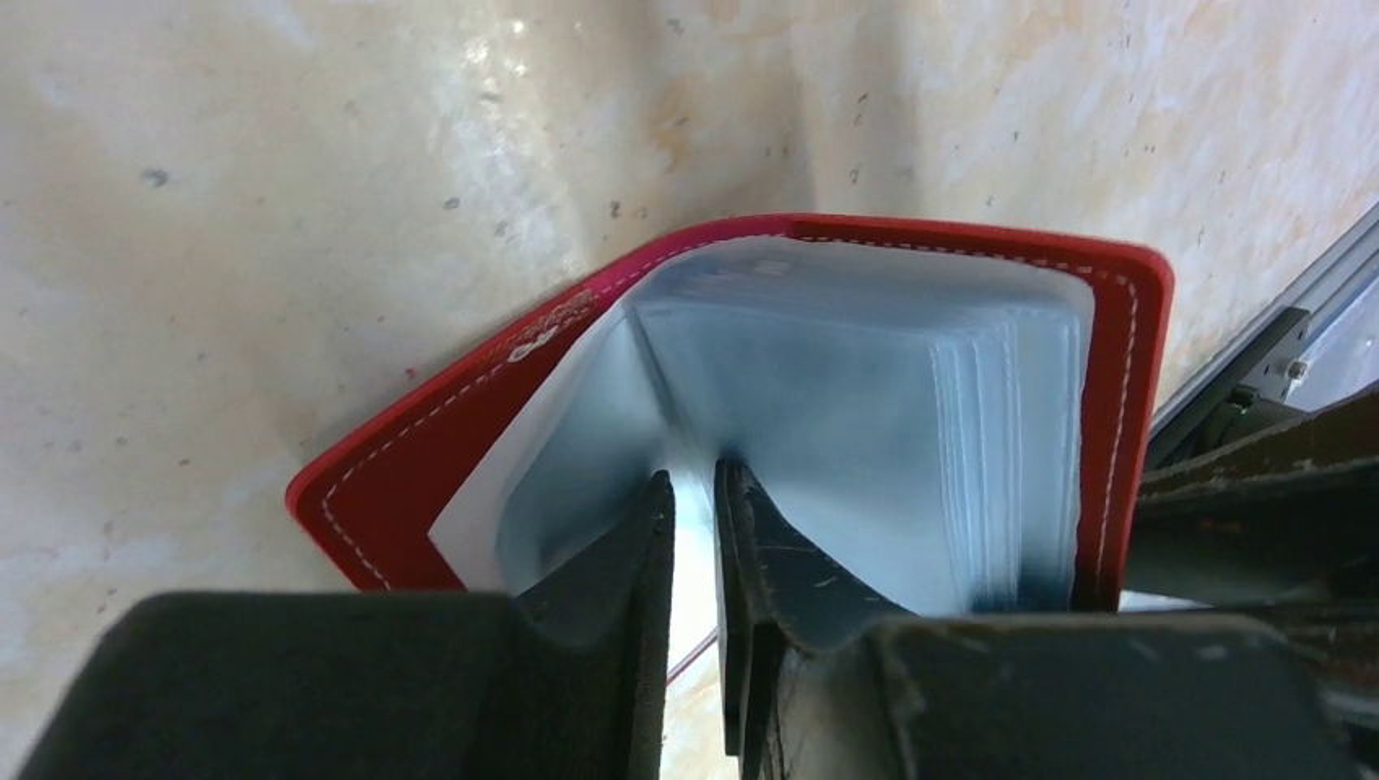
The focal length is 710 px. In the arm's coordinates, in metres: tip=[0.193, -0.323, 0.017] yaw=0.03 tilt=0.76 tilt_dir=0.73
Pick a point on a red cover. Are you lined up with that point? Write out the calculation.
Red cover: at (371, 494)
Going straight down, the gripper lands at: (701, 481)
Gap right in the image ≈ -0.063 m
Gap up in the image ≈ 0.017 m
Image right, in the arm's axes = (cos(yaw), sin(yaw)) = (cos(0.03), sin(0.03)) = (1.000, 0.030)
Image up, in the arm's axes = (-sin(yaw), cos(yaw)) = (-0.030, 1.000)
Move = gap right × image right + gap up × image up = -0.063 × (1.000, 0.030) + 0.017 × (-0.030, 1.000) = (-0.064, 0.015) m
New position = tip + move = (0.193, -0.323) + (-0.064, 0.015) = (0.129, -0.308) m
Length of the move = √((-0.064)² + 0.015²) = 0.066 m
Lined up (within 0.02 m)? 0.066 ≥ 0.02, so no
